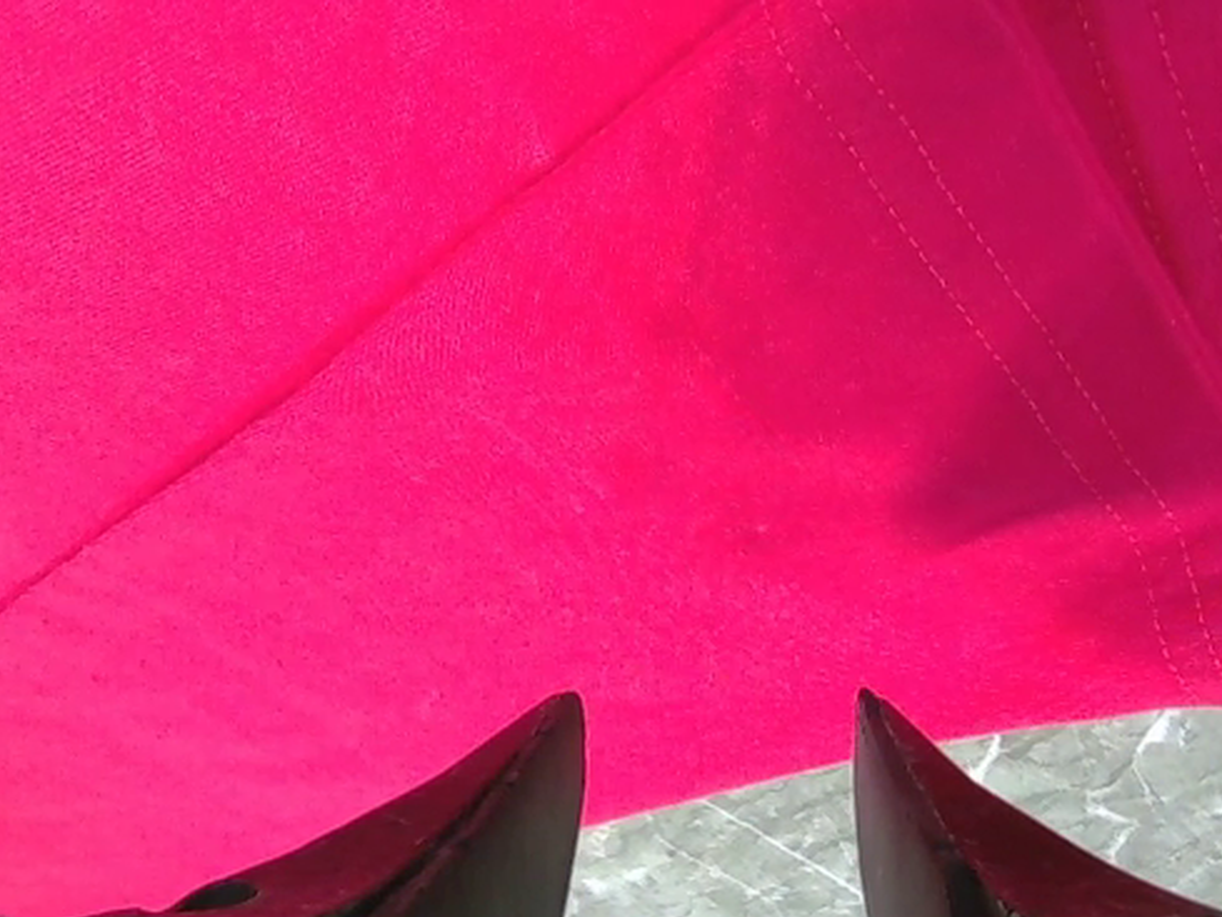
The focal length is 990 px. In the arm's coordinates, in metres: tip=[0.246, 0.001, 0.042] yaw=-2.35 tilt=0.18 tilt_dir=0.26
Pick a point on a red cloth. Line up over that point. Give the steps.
Red cloth: pixel (421, 363)
Going straight down, the gripper lands at: (748, 577)
Error right in the picture ≈ -0.049 m
Error up in the picture ≈ 0.040 m
Picture right, in the arm's axes = (cos(yaw), sin(yaw)) = (cos(-2.35), sin(-2.35)) = (-0.703, -0.711)
Picture up, in the arm's axes = (-sin(yaw), cos(yaw)) = (0.711, -0.703)
Move = error right * picture right + error up * picture up = -0.049 * (-0.703, -0.711) + 0.040 * (0.711, -0.703) = (0.063, 0.007) m
Target = tip + move = (0.246, 0.001) + (0.063, 0.007) = (0.309, 0.008) m
Distance to move = sqrt(0.063^2 + 0.007^2) = 0.063 m
Lined up before moving (within 0.02 m)? 0.063 >= 0.02, so no
